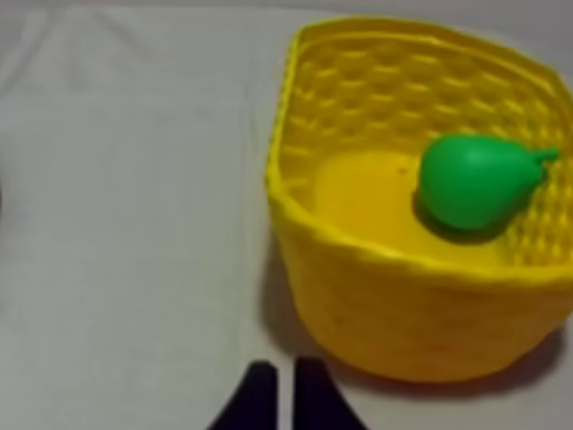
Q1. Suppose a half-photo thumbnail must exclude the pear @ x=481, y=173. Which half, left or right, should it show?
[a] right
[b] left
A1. b

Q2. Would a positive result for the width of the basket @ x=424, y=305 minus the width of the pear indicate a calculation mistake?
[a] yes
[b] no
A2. b

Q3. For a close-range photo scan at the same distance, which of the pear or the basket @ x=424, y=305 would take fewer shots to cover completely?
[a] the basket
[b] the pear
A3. b

